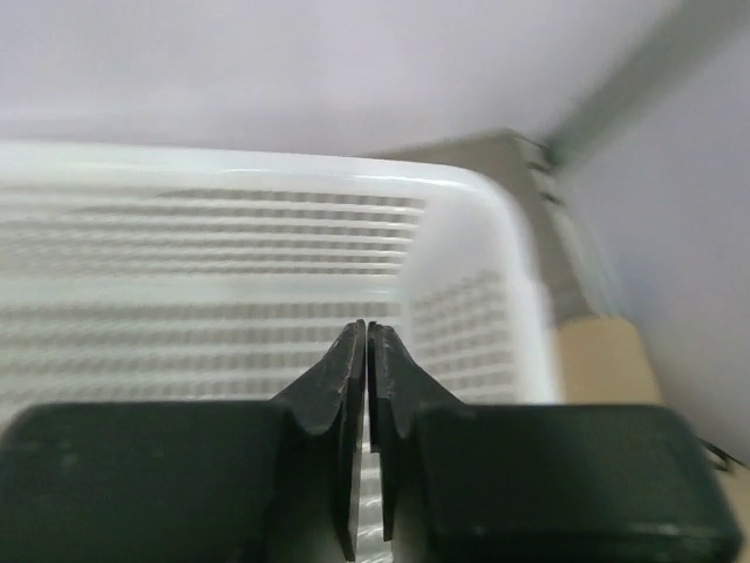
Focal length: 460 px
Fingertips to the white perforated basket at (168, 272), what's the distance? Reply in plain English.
Close to 7.5 inches.
